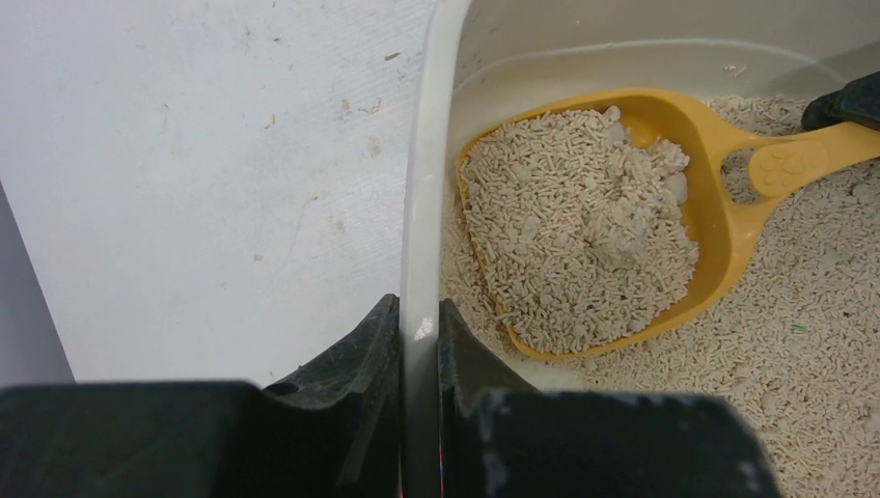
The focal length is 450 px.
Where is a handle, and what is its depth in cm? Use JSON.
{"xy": [790, 163], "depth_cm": 18.0}
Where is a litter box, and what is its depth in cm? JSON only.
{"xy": [521, 54], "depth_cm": 19.2}
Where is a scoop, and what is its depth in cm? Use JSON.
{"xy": [661, 114], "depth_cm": 19.7}
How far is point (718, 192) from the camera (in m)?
0.19
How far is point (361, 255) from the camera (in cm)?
35.3
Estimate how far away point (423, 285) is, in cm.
11.5
